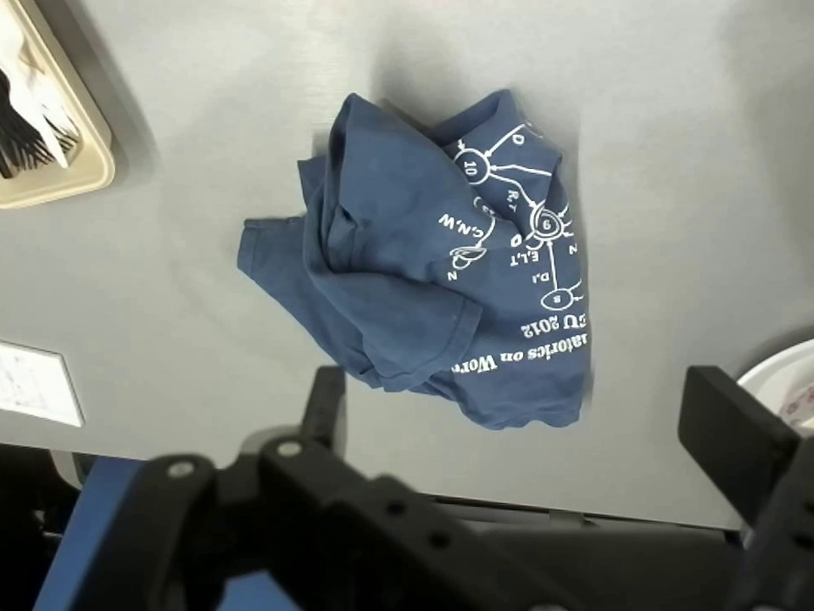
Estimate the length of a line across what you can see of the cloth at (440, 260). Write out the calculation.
Physical size: about 29.5 cm
Edges: (238, 265), (578, 258)
Size in pixels = sqrt((578 - 238)^2 + (265 - 258)^2) = 340 px
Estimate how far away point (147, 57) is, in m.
0.477
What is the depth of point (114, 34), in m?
0.472
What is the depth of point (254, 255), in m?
0.558
